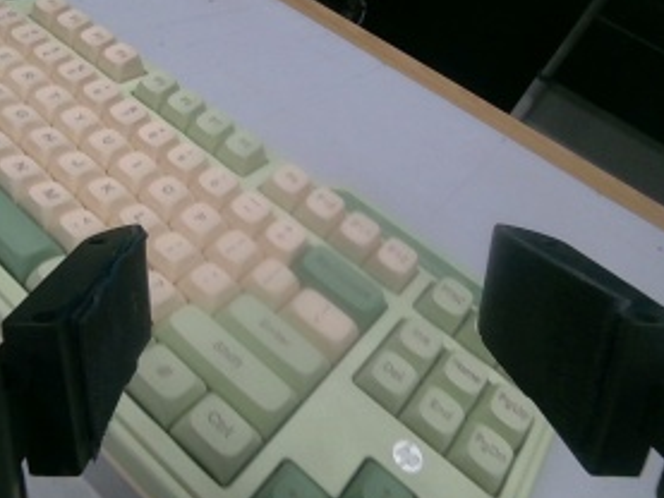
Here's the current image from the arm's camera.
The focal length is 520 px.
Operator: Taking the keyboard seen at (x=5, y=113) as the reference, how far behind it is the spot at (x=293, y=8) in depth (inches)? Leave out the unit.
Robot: 11
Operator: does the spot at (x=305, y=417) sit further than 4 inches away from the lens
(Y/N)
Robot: Y
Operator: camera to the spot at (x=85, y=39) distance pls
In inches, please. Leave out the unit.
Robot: 10
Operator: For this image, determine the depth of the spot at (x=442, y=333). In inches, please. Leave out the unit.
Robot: 8
